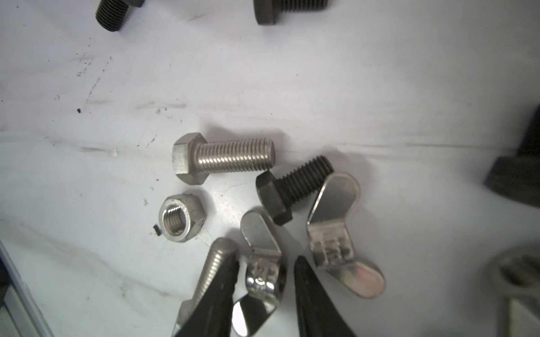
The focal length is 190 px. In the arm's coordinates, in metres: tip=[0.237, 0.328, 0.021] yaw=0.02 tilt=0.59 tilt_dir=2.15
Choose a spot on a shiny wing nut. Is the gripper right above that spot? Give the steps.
Shiny wing nut: at (263, 263)
Where the gripper would land: (260, 266)
Gap right in the image ≈ 0.003 m
Gap up in the image ≈ 0.003 m
Image right, in the arm's axes = (cos(yaw), sin(yaw)) = (cos(0.02), sin(0.02)) = (1.000, 0.020)
Image up, in the arm's axes = (-sin(yaw), cos(yaw)) = (-0.020, 1.000)
Move = gap right * image right + gap up * image up = 0.003 * (1.000, 0.020) + 0.003 * (-0.020, 1.000) = (0.003, 0.003) m
Goal = tip + move = (0.237, 0.328) + (0.003, 0.003) = (0.240, 0.331) m
Distance to move = sqrt(0.003^2 + 0.003^2) = 0.004 m
Lined up (within 0.02 m)? 0.004 < 0.02, so yes
